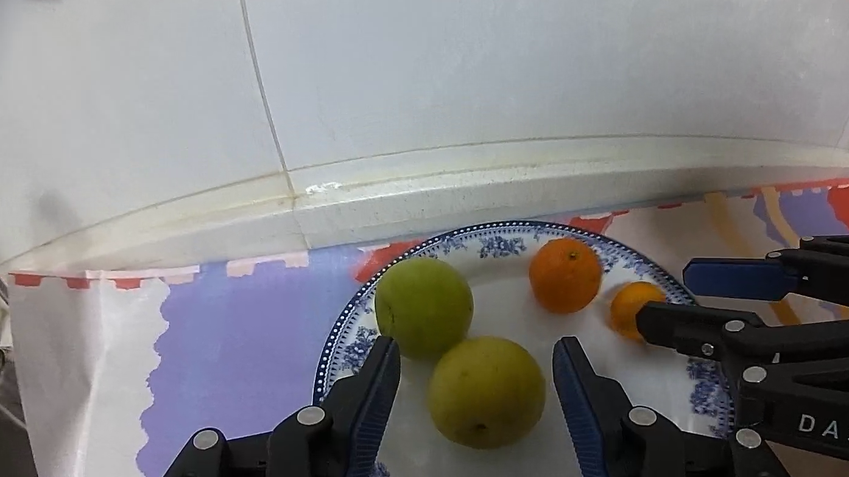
Between the small orange at (566, 269) and the green fruit at (485, 398), the one that lies farther from the camera is the small orange.
The distance of the small orange at (566, 269) from the green fruit at (485, 398) is about 87 millimeters.
The small orange at (566, 269) is roughly 40 millimeters across.
